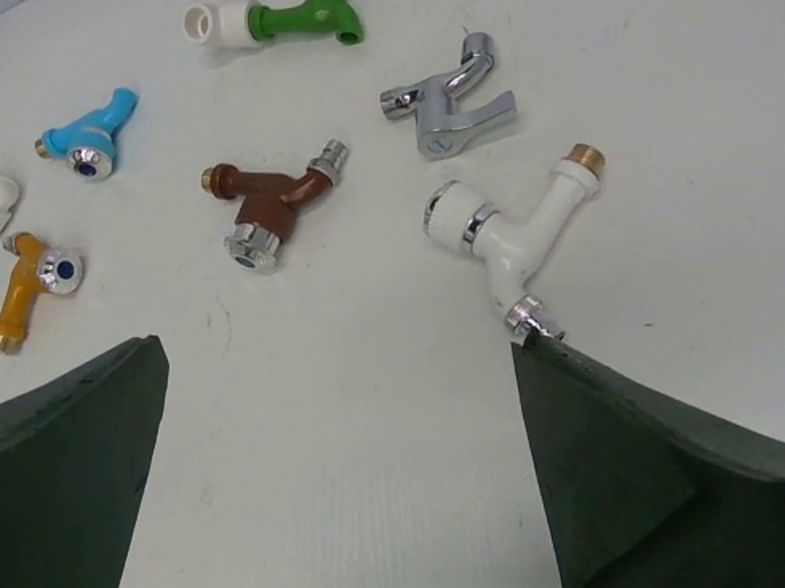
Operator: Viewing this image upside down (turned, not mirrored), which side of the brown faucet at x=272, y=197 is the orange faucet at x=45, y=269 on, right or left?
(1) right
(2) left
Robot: 1
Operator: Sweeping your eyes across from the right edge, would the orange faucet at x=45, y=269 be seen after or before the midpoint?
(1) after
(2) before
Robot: 1
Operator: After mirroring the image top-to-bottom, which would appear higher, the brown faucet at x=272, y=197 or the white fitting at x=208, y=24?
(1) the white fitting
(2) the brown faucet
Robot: 2
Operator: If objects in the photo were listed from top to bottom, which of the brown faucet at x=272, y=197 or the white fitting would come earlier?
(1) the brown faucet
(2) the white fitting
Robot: 2
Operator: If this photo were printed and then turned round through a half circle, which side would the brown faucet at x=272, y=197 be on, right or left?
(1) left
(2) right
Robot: 2
